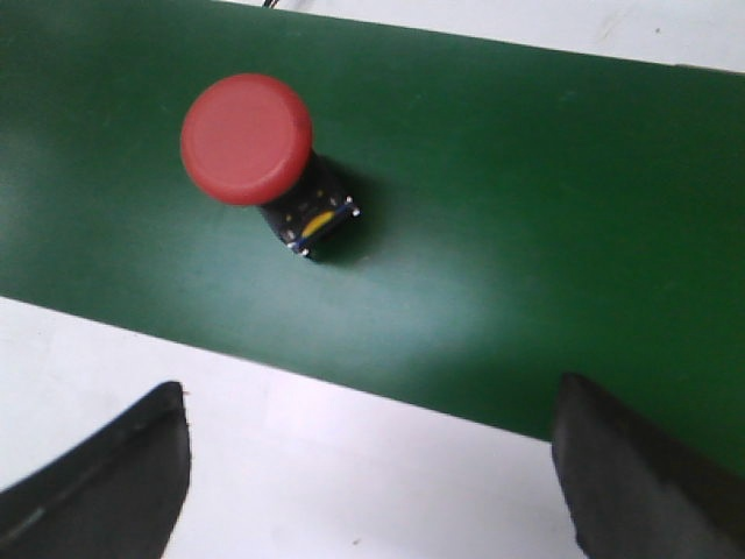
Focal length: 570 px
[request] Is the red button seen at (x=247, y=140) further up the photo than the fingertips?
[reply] Yes.
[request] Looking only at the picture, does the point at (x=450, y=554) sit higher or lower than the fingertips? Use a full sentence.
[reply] The point at (x=450, y=554) is lower in the picture.
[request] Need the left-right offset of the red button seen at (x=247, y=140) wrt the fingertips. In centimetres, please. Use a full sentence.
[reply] To line the gripper up with the red button seen at (x=247, y=140), it needs to move 3.7 cm to the left.
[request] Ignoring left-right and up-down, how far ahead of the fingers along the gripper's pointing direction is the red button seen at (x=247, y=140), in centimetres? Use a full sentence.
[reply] Only counting the approach direction, the red button seen at (x=247, y=140) is forward of the fingertip plane by 6.3 cm.
